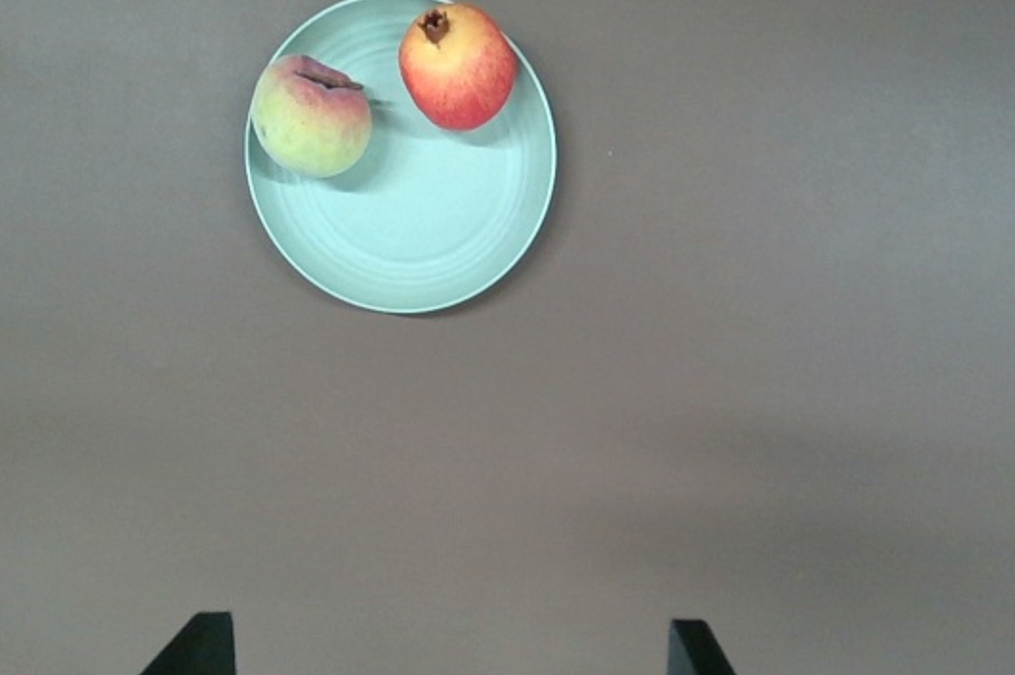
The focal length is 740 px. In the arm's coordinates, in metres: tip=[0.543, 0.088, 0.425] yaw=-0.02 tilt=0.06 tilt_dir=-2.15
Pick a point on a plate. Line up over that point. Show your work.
Plate: pixel (407, 237)
Spot straight below the gripper: (505, 349)
Gap right in the image ≈ -0.073 m
Gap up in the image ≈ 0.089 m
Image right, in the arm's axes = (cos(yaw), sin(yaw)) = (cos(-0.02), sin(-0.02)) = (1.000, -0.020)
Image up, in the arm's axes = (-sin(yaw), cos(yaw)) = (0.020, 1.000)
Move = gap right × image right + gap up × image up = -0.073 × (1.000, -0.020) + 0.089 × (0.020, 1.000) = (-0.071, 0.090) m
Goal = tip + move = (0.543, 0.088) + (-0.071, 0.090) = (0.472, 0.178) m
Distance to move = √((-0.071)² + 0.090²) = 0.115 m
Lined up before moving (within 0.02 m)? 0.115 ≥ 0.02, so no
